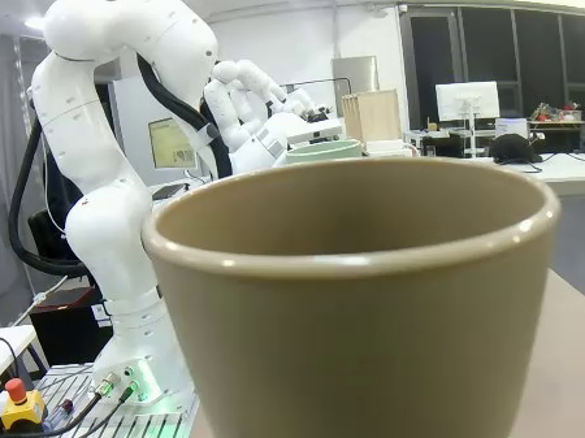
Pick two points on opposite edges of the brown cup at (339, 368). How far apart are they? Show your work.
True size ≈ 5.6 cm
Opposite edges: (190, 368), (527, 368)
Size in the image = 527 - 190 = 337 px
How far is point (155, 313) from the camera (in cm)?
78.8
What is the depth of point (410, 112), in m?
5.930
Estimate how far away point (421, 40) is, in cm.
559.8
